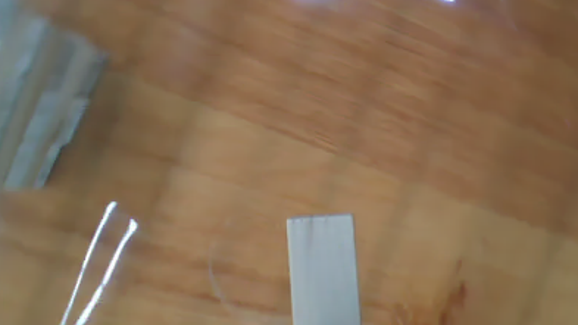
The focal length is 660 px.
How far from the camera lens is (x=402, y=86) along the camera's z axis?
33.9 cm

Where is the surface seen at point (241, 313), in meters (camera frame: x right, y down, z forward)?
(-0.024, 0.078, 0.340)

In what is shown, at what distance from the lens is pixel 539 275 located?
1.083 feet

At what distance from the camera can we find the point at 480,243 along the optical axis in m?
0.33

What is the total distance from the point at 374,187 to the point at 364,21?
0.09 meters

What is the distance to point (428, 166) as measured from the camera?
1.104 ft

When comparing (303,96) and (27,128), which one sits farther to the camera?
(303,96)

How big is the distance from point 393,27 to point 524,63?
0.07m

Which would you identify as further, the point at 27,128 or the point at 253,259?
the point at 253,259

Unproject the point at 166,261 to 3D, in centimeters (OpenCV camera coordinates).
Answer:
(-6.2, 5.0, 34.4)

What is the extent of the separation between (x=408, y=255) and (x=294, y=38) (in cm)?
12.5

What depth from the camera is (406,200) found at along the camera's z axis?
0.34 meters

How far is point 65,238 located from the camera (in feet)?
1.14

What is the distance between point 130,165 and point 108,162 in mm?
11

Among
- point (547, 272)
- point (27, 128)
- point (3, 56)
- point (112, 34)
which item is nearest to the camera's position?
point (3, 56)

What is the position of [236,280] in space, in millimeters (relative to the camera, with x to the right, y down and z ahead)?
(-27, 60, 341)

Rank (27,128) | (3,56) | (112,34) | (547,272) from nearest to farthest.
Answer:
(3,56)
(27,128)
(547,272)
(112,34)

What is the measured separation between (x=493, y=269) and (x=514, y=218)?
0.093ft

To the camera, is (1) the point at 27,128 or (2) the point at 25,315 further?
(2) the point at 25,315

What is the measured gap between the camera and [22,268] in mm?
349

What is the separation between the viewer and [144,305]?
34.4cm

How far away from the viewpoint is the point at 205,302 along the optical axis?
342 mm

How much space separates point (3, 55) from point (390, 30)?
179 mm
